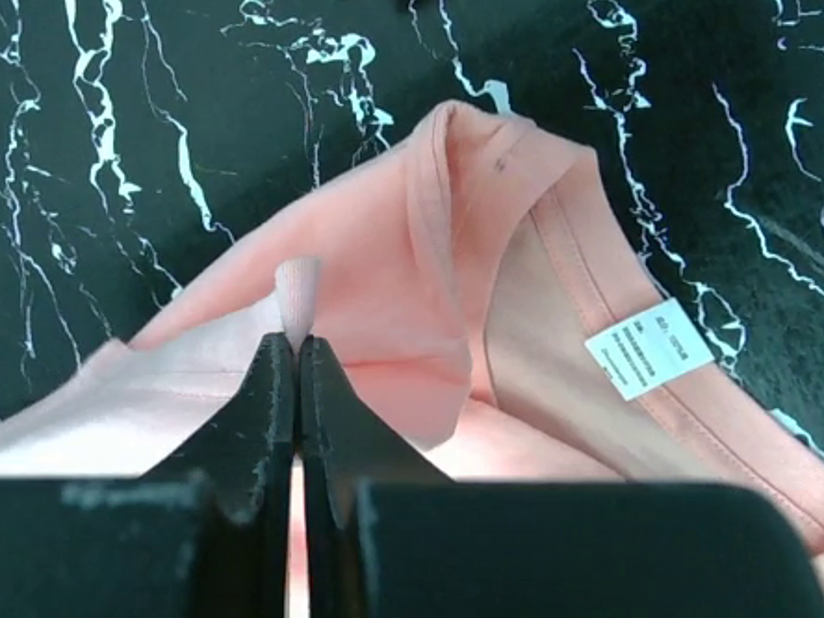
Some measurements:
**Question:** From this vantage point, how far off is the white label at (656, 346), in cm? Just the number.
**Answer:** 25.0

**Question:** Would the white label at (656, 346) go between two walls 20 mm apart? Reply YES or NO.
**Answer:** NO.

